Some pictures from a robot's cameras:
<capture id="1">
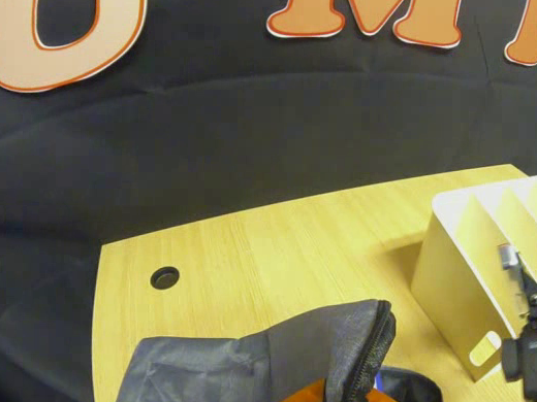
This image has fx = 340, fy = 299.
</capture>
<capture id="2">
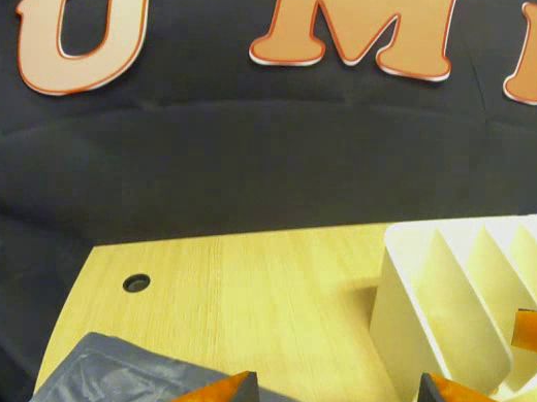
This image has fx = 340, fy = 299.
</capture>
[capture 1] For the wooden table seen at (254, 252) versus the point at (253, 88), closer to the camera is the point at (253, 88).
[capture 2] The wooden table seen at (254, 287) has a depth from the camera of 22.8 inches.
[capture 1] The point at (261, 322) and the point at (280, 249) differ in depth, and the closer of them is the point at (261, 322).
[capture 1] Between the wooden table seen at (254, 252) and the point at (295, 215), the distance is 5.6 inches.
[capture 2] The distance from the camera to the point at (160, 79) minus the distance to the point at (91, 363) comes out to 6.0 inches.
